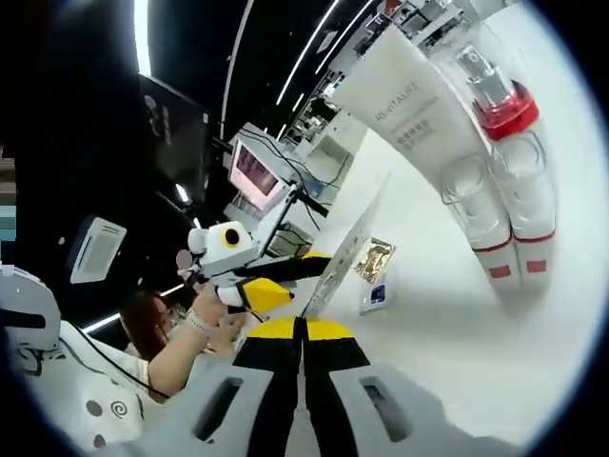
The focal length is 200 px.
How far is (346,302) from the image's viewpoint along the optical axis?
291 mm

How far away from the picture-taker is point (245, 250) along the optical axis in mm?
266

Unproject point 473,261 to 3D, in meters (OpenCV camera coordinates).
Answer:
(0.165, 0.031, 0.139)

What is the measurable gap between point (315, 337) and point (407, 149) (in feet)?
0.36

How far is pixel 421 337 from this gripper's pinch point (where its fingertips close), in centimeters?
11.6

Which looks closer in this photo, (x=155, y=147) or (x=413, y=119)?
(x=413, y=119)

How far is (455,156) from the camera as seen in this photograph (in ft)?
0.26

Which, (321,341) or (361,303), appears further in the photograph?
(361,303)

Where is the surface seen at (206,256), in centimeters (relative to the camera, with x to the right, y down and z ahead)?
(-12.2, 3.5, 23.8)

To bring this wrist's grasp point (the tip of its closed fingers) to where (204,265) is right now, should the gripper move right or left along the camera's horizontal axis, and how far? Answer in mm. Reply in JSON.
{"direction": "left", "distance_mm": 140}

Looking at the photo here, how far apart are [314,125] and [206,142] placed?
155.74 inches

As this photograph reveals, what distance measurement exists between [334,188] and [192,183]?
2869mm

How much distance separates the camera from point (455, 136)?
0.232 ft

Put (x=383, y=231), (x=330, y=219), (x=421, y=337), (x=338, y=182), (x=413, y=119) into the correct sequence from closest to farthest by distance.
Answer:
(x=413, y=119)
(x=421, y=337)
(x=383, y=231)
(x=330, y=219)
(x=338, y=182)

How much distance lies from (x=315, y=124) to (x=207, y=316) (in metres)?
4.37

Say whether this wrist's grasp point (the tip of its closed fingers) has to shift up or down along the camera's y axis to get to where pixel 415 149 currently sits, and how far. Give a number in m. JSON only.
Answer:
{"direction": "up", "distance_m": 0.099}

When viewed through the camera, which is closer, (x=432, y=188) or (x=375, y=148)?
(x=432, y=188)

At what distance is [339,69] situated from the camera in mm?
3859

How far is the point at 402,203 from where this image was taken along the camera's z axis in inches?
12.07

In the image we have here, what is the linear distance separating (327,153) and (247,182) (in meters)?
3.20

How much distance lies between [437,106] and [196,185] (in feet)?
3.02

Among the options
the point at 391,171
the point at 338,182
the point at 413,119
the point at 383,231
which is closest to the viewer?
the point at 413,119

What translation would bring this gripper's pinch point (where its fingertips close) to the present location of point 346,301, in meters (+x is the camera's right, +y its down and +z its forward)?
(0.058, 0.056, 0.164)

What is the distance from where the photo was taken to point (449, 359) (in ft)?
0.35

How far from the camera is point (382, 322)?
8.13 inches

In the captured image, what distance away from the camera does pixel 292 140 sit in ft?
16.53

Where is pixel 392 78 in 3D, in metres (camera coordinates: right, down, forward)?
(0.043, -0.071, 0.068)
